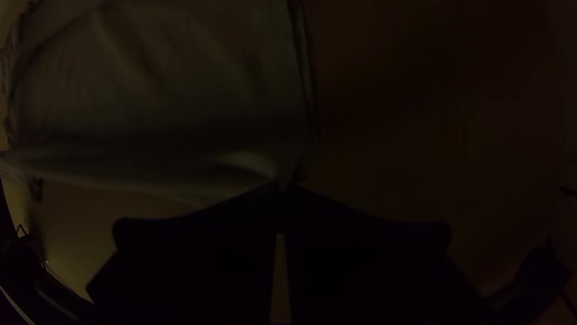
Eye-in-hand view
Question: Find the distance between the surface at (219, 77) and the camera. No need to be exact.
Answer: 16 centimetres.

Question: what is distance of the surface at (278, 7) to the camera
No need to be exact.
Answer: 14 centimetres.

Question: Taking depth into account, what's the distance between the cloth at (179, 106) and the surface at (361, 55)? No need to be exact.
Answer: 14 centimetres.

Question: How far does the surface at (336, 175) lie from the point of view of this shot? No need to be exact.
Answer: 17 centimetres.

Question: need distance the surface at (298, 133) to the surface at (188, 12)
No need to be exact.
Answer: 13 centimetres.

